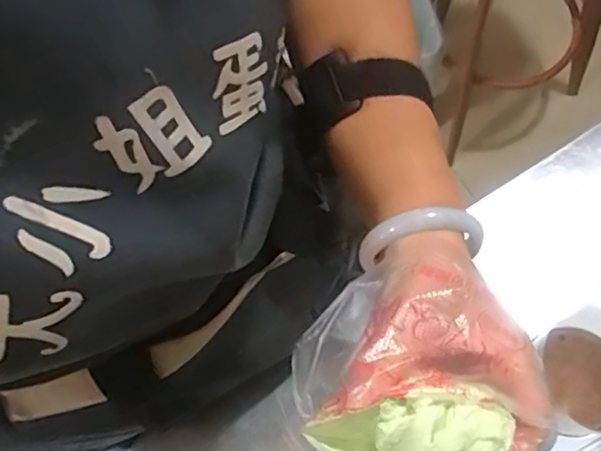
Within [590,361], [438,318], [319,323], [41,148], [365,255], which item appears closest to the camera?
[41,148]

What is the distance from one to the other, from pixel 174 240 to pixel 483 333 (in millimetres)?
132

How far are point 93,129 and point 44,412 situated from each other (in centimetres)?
20.8

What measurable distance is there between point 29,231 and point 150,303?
0.199 ft

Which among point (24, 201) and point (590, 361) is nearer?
point (24, 201)

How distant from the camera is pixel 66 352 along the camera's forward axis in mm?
252

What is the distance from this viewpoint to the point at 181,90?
22.7 centimetres

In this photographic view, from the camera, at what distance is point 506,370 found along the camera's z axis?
0.229 m

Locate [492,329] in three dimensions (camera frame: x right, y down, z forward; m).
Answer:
(0.082, 0.044, 0.234)

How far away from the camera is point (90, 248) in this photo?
22.9 cm

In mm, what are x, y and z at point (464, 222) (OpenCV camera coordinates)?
(84, -1, 285)

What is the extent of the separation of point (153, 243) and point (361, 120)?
0.418 feet

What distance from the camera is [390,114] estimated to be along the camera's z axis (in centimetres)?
30.4

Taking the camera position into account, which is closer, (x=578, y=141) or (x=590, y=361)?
(x=590, y=361)

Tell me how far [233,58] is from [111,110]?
0.053 metres

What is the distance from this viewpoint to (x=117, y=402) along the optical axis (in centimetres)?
35.0

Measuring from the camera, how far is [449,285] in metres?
0.242

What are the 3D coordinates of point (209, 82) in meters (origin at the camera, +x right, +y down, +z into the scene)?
(-0.031, -0.051, 0.236)

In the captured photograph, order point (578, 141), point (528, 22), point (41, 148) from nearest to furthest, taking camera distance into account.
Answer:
point (41, 148)
point (578, 141)
point (528, 22)

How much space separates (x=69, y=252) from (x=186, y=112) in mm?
66

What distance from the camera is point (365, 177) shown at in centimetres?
30.6

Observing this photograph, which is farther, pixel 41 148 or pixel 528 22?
pixel 528 22

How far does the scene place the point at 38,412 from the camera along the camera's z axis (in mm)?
350
